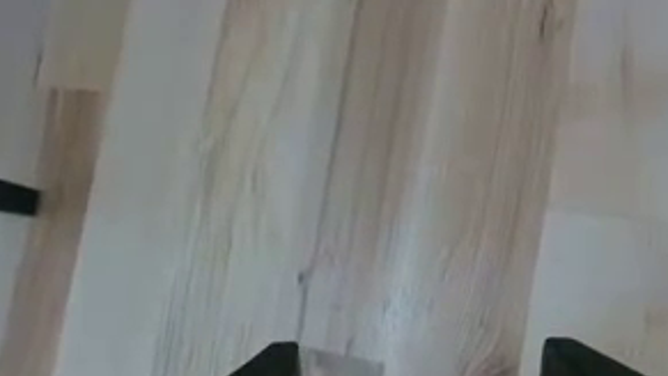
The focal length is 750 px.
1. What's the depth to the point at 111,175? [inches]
Approx. 11.7 inches
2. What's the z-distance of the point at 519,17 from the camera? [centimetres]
Approx. 25.5 centimetres
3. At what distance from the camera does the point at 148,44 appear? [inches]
Approx. 11.9 inches
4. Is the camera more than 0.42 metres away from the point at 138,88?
Nope
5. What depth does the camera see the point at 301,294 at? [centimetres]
Approx. 26.0 centimetres
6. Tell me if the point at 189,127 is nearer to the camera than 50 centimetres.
Yep
